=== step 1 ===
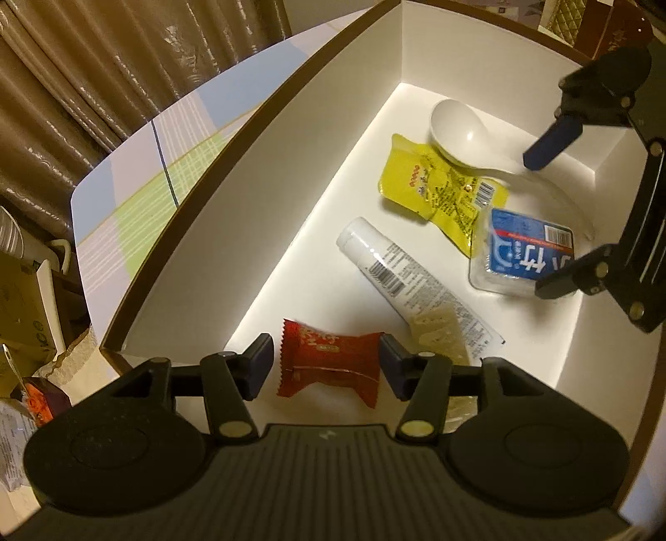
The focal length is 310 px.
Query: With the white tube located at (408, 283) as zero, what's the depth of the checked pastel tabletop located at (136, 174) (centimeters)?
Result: 10.6 centimeters
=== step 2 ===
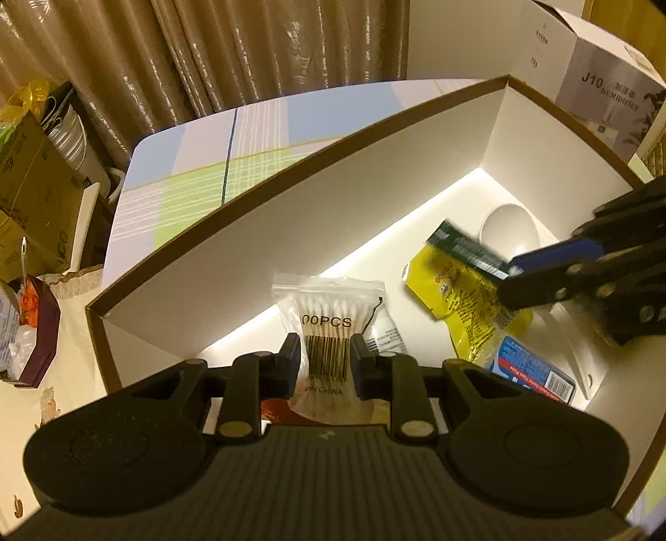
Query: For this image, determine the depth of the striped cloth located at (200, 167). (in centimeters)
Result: 32.9 centimeters
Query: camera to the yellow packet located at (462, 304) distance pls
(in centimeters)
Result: 21.1 centimeters
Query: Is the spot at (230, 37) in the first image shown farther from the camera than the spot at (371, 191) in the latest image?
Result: Yes
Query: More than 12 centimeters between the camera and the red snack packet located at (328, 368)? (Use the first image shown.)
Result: Yes
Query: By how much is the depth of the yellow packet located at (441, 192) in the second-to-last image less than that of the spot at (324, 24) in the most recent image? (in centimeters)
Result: 73.7 centimeters
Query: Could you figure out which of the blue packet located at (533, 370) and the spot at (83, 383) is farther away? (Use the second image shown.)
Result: The spot at (83, 383)
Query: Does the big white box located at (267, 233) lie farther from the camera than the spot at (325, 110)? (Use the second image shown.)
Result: No
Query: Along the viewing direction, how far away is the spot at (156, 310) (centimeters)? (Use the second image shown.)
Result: 15.8 centimeters
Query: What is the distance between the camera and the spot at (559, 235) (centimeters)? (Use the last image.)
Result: 24.2 centimeters
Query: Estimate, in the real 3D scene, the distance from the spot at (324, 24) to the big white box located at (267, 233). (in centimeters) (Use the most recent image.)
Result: 121.3 centimeters
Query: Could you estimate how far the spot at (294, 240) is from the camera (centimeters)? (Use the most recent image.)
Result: 19.3 centimeters
